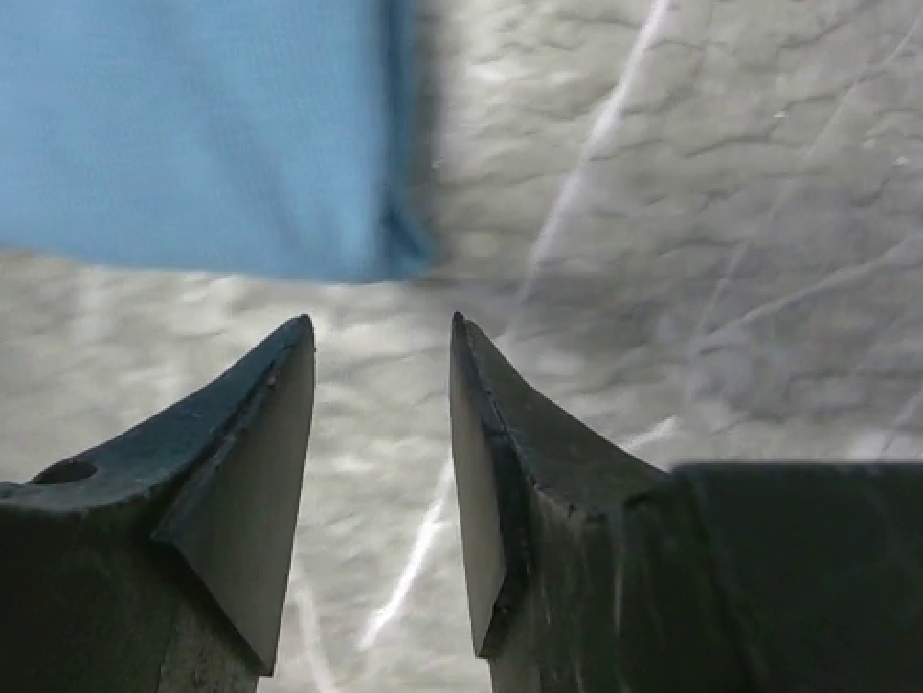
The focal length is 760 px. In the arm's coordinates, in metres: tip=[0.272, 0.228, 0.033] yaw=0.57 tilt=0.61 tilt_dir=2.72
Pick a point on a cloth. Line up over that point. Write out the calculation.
Cloth: at (98, 27)
Where the gripper would land: (415, 296)
Gap right in the picture: about -0.060 m
Gap up in the picture: about 0.057 m
Picture right, in the arm's axes = (cos(yaw), sin(yaw)) = (cos(0.57), sin(0.57)) = (0.842, 0.540)
Picture up, in the arm's axes = (-sin(yaw), cos(yaw)) = (-0.540, 0.842)
Move = gap right * picture right + gap up * picture up = -0.060 * (0.842, 0.540) + 0.057 * (-0.540, 0.842) = (-0.081, 0.016) m
New position = tip + move = (0.272, 0.228) + (-0.081, 0.016) = (0.191, 0.244) m
Distance to move = sqrt((-0.081)^2 + 0.016^2) = 0.083 m
Already lined up (within 0.02 m)? 0.083 >= 0.02, so no
